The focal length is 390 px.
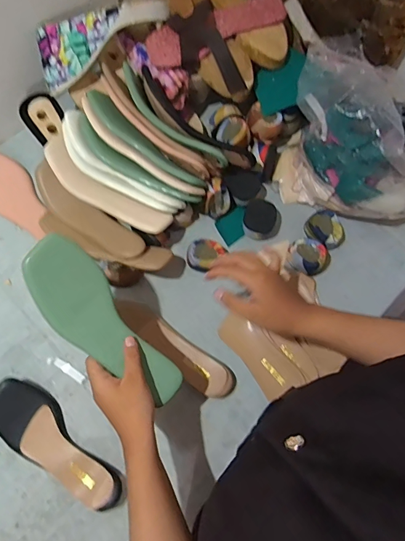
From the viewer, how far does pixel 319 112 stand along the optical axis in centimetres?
60.0

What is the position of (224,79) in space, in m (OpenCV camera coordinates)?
(0.036, -0.310, 0.630)

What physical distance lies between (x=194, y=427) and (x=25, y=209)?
1.483ft

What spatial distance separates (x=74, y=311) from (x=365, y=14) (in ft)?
2.126

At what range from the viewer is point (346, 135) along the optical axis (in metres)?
0.546

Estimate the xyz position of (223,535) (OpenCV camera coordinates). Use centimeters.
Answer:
(1.5, 18.1, 26.5)

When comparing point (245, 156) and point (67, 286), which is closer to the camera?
point (67, 286)

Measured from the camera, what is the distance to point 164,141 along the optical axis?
0.593 m

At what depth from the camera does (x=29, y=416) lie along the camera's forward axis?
566mm

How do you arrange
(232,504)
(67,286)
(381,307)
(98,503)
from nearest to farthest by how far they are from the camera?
(232,504) → (67,286) → (98,503) → (381,307)

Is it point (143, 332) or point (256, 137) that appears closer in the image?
point (143, 332)

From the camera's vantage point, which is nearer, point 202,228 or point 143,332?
point 143,332

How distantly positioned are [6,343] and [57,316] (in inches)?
9.03

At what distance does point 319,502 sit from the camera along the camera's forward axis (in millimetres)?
234

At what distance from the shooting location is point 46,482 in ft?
1.814

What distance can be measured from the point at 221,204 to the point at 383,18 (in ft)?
1.280

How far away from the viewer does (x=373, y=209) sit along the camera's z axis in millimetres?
606

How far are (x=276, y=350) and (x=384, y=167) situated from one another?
11.98 inches

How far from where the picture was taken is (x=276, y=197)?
0.674m

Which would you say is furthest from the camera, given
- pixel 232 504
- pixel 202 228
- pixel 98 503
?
pixel 202 228

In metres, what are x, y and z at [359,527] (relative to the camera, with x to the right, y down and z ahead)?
(0.085, 0.139, 0.211)

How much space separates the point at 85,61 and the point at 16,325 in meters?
0.431

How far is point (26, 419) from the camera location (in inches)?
22.15
